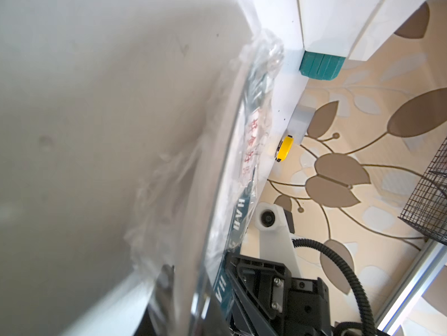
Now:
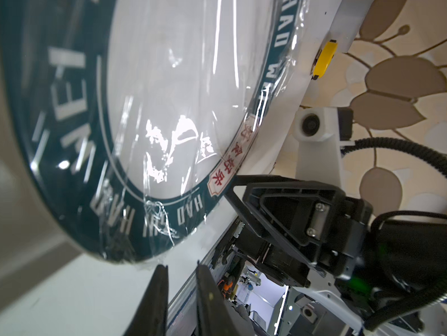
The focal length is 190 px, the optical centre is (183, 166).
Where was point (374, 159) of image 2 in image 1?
[328, 232]
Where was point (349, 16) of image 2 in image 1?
[299, 121]
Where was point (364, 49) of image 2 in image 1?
[311, 144]
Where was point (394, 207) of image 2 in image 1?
hidden
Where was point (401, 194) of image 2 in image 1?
[353, 266]
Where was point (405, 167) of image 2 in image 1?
[352, 241]
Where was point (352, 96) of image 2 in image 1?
[306, 177]
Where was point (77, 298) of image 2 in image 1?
out of view
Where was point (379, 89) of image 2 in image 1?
[325, 174]
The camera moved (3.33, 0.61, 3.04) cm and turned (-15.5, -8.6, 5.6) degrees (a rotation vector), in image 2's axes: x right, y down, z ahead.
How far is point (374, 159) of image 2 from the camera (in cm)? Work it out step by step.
In image 1: (328, 232)
Lens distortion: small, but non-square pixels can throw off triangulation
Estimated depth ≈ 49.3 cm
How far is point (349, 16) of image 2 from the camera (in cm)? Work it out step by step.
In image 1: (299, 121)
Lens distortion: small, but non-square pixels can throw off triangulation
Estimated depth ≈ 35.9 cm
